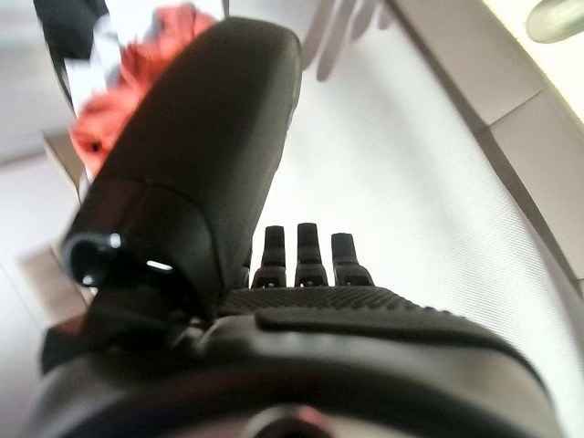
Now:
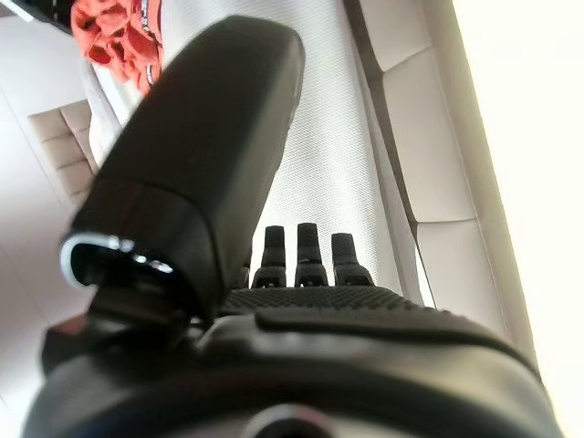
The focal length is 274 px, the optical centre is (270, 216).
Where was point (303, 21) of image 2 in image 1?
[402, 87]
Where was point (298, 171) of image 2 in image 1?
[439, 255]
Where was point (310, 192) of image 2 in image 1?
[461, 279]
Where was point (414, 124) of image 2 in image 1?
[552, 172]
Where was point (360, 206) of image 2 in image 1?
[531, 284]
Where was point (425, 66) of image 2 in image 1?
[550, 109]
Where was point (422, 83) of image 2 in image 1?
[551, 127]
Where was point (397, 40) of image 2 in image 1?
[505, 90]
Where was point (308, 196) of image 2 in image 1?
[460, 286]
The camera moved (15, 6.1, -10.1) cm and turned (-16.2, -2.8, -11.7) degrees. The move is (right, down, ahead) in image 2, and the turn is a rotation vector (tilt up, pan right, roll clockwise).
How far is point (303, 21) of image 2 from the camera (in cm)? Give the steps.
Same point in image 1: (402, 87)
Lens distortion: small
Without the rotation = (402, 87) rotated by (16.2, 2.8, 11.7) degrees = (484, 10)
Parallax in x = 484 - 303 = 181 px
Pixels from centre = 484 - 270 = 214 px
Depth = (focal length · move right - pixels from centre · move ahead) / parallax = (274 · 15 - 214 · (-10.1)) / 181 = (4110 - (-2161.4)) / 181 = 6271.4 / 181 = 34.6 cm
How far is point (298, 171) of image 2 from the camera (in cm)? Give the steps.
Same point in image 1: (439, 255)
Lens distortion: small
Without the rotation = (439, 255) rotated by (16.2, 2.8, 11.7) degrees = (451, 213)
Parallax in x = 451 - 298 = 153 px
Pixels from centre = 451 - 270 = 181 px
Depth = (focal length · move right - pixels from centre · move ahead) / parallax = (274 · 15 - 181 · (-10.1)) / 153 = (4110 - (-1828.1)) / 153 = 5938.1 / 153 = 38.8 cm
